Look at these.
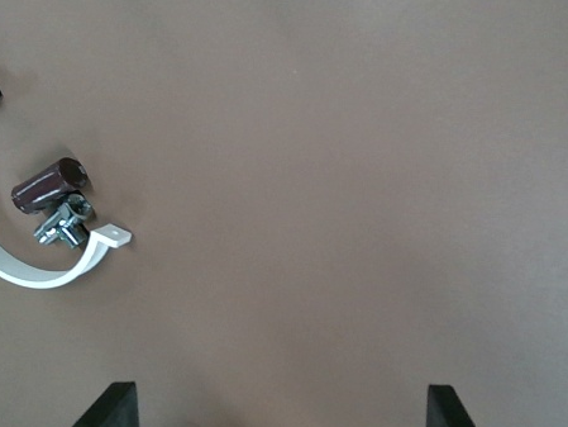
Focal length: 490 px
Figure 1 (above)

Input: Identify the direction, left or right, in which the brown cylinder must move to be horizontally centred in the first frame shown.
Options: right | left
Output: right
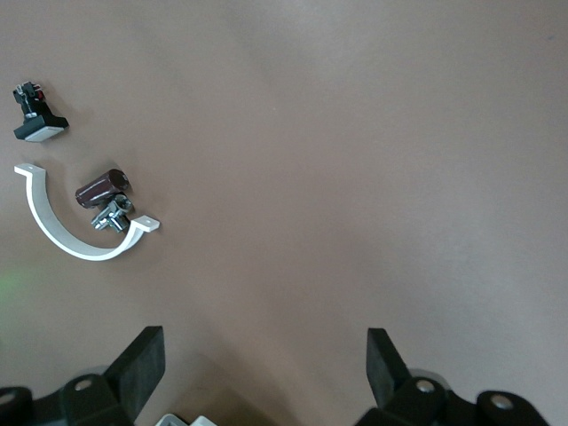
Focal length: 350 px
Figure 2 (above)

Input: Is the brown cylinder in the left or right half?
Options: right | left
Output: left
